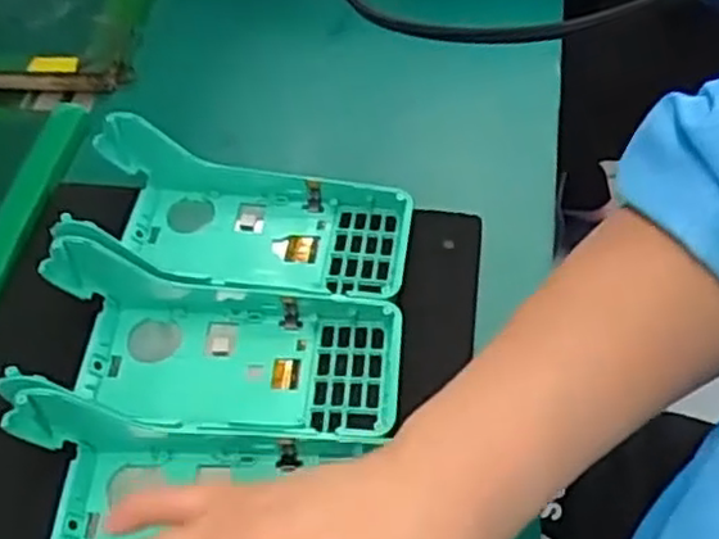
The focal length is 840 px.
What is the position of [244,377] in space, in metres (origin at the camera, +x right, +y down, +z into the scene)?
(-0.056, 0.053, 0.409)

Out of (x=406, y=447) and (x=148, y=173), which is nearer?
(x=406, y=447)

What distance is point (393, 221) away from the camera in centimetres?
46.8

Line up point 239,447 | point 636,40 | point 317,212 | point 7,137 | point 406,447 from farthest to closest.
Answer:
point 636,40 > point 7,137 > point 317,212 > point 239,447 > point 406,447

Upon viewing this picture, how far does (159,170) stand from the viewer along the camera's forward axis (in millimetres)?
473

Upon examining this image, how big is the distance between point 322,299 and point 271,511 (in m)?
0.142

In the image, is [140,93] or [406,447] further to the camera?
[140,93]

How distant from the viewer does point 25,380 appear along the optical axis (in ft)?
1.157

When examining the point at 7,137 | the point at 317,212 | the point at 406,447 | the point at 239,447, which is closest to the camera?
the point at 406,447

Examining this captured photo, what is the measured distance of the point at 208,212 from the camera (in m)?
0.475

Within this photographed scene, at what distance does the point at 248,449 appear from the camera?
384 millimetres

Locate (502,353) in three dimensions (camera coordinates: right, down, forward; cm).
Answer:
(5.4, 3.2, 31.7)

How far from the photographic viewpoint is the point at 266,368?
0.411 m

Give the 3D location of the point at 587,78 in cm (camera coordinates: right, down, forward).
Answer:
(21.9, -18.3, 80.4)

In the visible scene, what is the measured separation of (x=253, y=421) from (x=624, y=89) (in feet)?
1.872

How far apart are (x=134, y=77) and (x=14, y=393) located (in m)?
0.277

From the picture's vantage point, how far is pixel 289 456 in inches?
15.03

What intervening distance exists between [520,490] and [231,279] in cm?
19.2

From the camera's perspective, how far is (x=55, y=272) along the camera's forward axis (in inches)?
16.17

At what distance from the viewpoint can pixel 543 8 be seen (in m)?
0.785

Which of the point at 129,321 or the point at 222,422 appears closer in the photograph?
the point at 222,422

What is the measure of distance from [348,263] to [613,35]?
0.456 m

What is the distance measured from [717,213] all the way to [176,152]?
282mm
